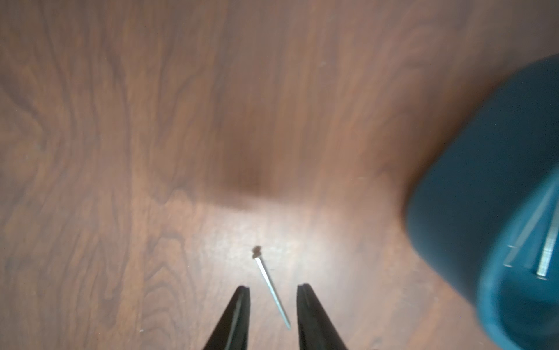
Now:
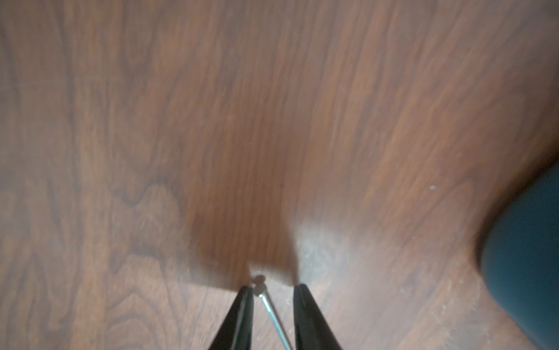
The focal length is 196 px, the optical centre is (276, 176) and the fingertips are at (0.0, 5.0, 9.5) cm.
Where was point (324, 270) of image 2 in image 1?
[294, 244]
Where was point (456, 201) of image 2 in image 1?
[380, 187]
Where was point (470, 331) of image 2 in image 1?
[418, 289]
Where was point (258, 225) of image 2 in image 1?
[245, 212]
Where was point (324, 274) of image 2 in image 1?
[295, 246]
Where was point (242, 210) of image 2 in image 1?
[233, 202]
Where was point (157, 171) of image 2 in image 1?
[178, 180]
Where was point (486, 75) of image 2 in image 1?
[379, 105]
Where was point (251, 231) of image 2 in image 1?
[240, 216]
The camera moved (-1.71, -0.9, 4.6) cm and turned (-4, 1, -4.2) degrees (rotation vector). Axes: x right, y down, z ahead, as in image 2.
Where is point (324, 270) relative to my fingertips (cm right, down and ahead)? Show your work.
Match in image 1: (294, 244)
Lens distortion: small
Corrected for the turn = (294, 244) rotated by (4, -1, 4.2) degrees = (286, 230)
Disparity in y = 230 − 270 = -40 px
Pixels from centre = 230 − 176 = 54 px
Depth = (focal length × move down − pixels from centre × move ahead) ÷ disparity = (196 × (-0.9) − 54 × 4.6) ÷ (-40) = (-176.4 − 248.4) ÷ (-40) = -424.8 ÷ (-40) = 10.6 cm
Right of the camera ≈ 2.6 cm
Down from the camera ≈ 4.8 cm
Offset = (right, down, depth) − fingertips = (2.6, 4.8, 10.6) − (0.0, 5.0, 9.5) = (2.6, -0.2, 1.1) cm
Between the fingers? maybe
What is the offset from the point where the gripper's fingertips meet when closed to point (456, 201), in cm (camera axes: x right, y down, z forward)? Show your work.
Match in image 1: (380, 187)
Lens distortion: small
Corrected for the turn = (380, 187) rotated by (4, -1, 4.2) degrees = (375, 181)
Disparity in x = 375 − 456 = -81 px
Pixels from centre = 375 − 276 = 99 px
Depth = (focal length × move right − pixels from centre × move ahead) ÷ disparity = (196 × (-1.71) − 99 × 4.6) ÷ (-81) = (-335.16 − 455.4) ÷ (-81) = -790.56 ÷ (-81) = 9.8 cm
Right of the camera = (x − centre x) × depth ÷ focal length = (456 − 276) × 9.8 ÷ 196 = 9.0 cm
Down from the camera = (y − centre y) × depth ÷ focal length = (201 − 176) × 9.8 ÷ 196 = 1.3 cm
Offset = (right, down, depth) − fingertips = (9.0, 1.3, 9.8) − (0.0, 5.0, 9.5) = (9.0, -3.7, 0.3) cm
Between the fingers? no
